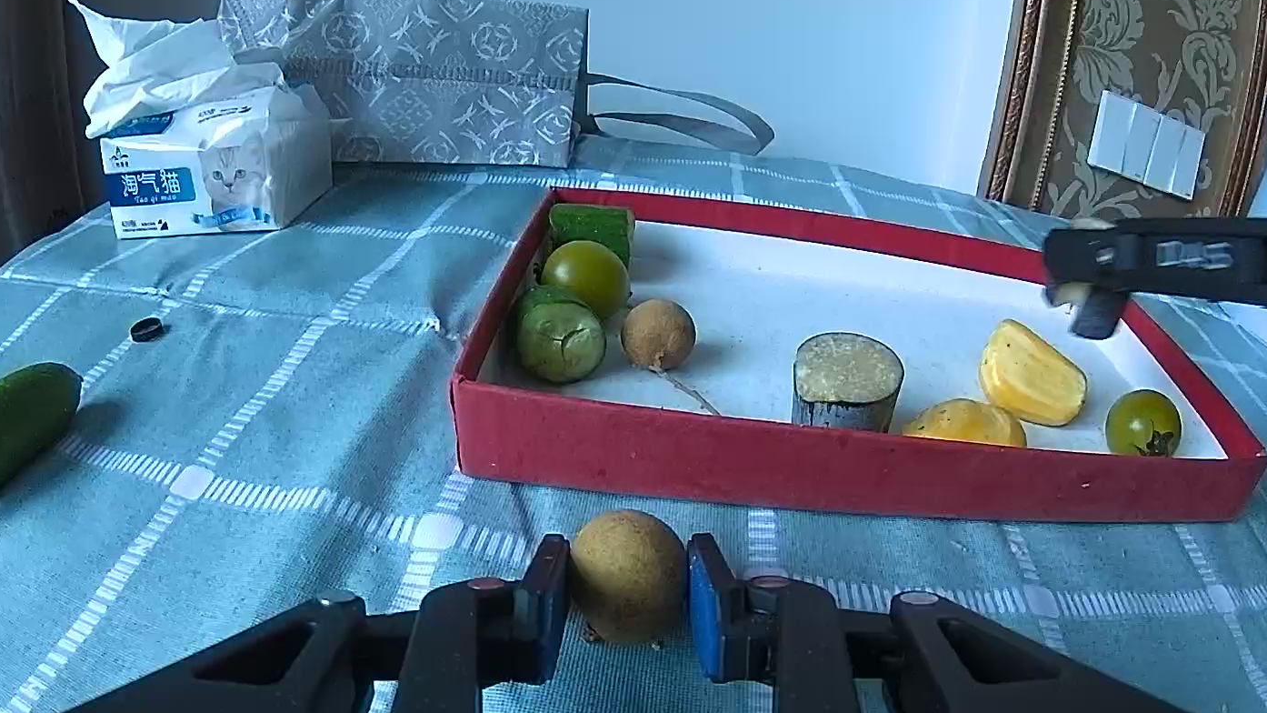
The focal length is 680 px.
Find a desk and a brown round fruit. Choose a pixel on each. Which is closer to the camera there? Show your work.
Desk: pixel (208, 366), depth: about 23.7 cm
Brown round fruit: pixel (628, 575), depth: about 13.0 cm
Depths: 13.0 < 23.7
Closer to the camera: brown round fruit
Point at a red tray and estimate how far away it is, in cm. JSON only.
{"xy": [853, 466], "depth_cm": 18.3}
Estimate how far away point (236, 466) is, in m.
0.194
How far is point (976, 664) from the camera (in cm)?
7.8
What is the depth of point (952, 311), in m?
0.327
